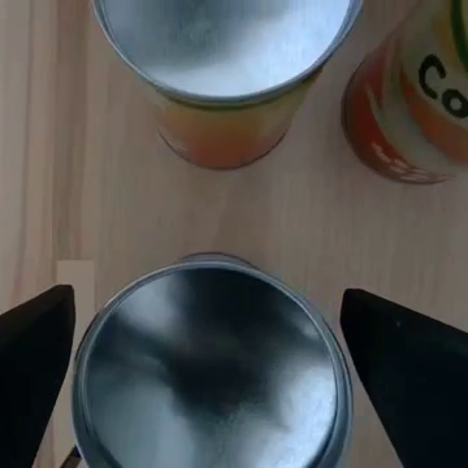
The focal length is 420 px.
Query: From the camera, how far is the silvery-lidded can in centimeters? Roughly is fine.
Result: 10 centimeters.
